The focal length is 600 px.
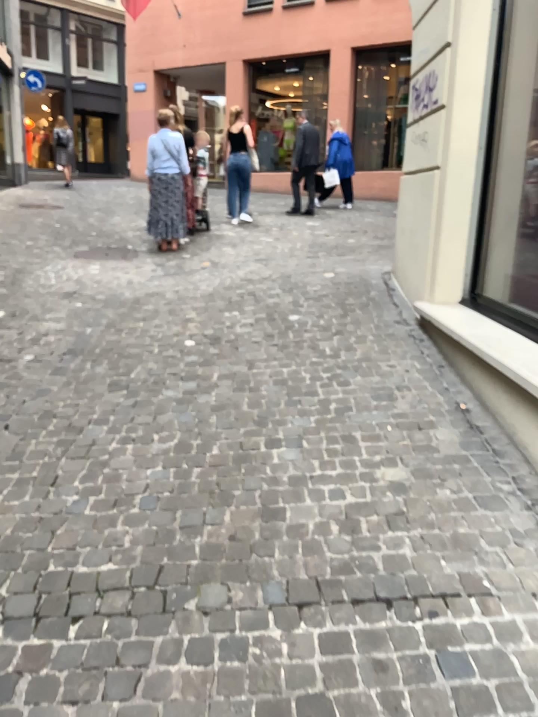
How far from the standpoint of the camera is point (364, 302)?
15.6 ft

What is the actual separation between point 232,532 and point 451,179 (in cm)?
284

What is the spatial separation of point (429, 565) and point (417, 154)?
3284mm

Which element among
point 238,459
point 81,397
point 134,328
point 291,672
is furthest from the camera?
point 134,328

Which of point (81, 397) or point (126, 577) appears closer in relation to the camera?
point (126, 577)

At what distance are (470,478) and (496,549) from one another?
1.40ft

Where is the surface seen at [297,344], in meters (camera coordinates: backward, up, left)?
(-3.92, 0.04, -0.19)

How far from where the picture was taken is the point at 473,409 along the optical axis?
118 inches

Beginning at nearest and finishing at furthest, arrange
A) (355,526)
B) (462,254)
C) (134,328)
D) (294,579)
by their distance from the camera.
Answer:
1. (294,579)
2. (355,526)
3. (462,254)
4. (134,328)

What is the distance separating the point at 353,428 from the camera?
9.36 ft

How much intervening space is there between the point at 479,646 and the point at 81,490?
157 centimetres

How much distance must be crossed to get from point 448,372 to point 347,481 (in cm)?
129

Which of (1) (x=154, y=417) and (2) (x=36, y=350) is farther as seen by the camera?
(2) (x=36, y=350)

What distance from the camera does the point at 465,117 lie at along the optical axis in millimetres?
3805

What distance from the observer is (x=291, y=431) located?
9.33 ft

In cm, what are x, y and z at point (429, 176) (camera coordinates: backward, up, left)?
(-423, 123, -113)

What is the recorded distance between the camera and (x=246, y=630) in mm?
1730

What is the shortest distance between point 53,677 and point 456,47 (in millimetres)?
3962

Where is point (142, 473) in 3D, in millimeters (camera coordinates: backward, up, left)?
(-2543, -520, 529)

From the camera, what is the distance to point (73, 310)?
4.86 metres

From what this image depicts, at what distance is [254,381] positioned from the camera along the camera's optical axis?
11.2 ft

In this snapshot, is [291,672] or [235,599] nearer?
[291,672]

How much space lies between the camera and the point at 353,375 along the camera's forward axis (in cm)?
343
